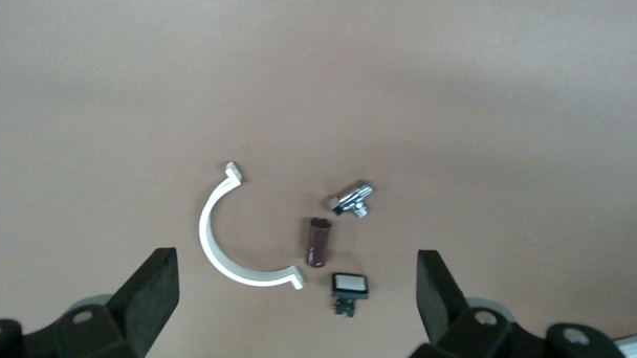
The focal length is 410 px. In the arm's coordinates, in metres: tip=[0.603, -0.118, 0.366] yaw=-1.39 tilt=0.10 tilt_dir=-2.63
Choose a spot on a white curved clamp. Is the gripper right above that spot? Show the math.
White curved clamp: at (255, 277)
Going straight down, the gripper lands at: (305, 115)
Error right in the picture: about -0.076 m
Error up in the picture: about -0.227 m
Picture right, in the arm's axes = (cos(yaw), sin(yaw)) = (cos(-1.39), sin(-1.39)) = (0.180, -0.984)
Picture up, in the arm's axes = (-sin(yaw), cos(yaw)) = (0.984, 0.180)
Move = error right * picture right + error up * picture up = -0.076 * (0.180, -0.984) + (-0.227) * (0.984, 0.180) = (-0.237, 0.034) m
Goal = tip + move = (0.603, -0.118) + (-0.237, 0.034) = (0.366, -0.084) m
Distance to move = sqrt((-0.237)^2 + 0.034^2) = 0.239 m
Lined up (within 0.02 m)? 0.239 >= 0.02, so no
